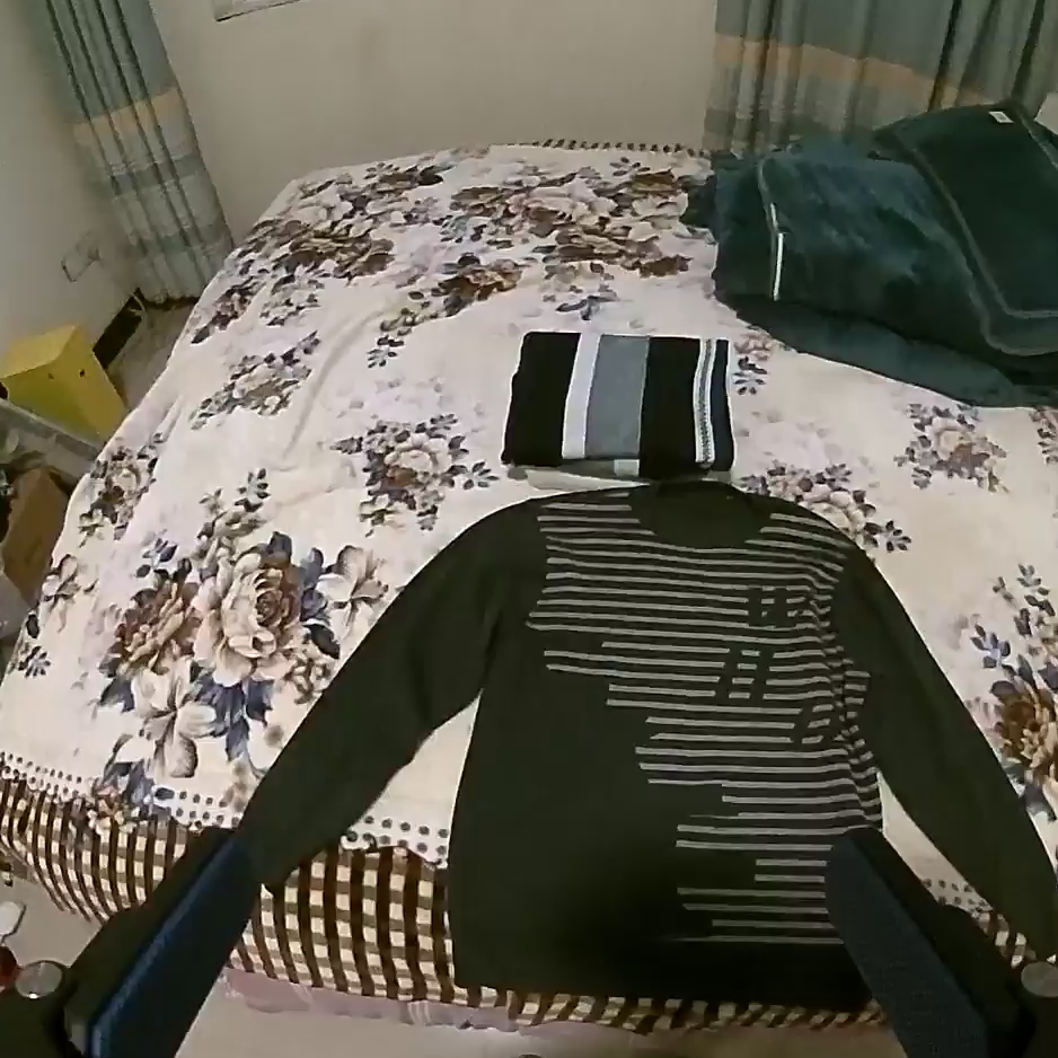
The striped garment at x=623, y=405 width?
28.4 cm
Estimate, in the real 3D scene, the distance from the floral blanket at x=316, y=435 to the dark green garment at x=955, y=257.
109.3 cm
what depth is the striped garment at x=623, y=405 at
85.4 cm
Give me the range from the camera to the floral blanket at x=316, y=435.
97.6 cm
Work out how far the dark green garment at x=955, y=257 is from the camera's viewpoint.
88.3 cm
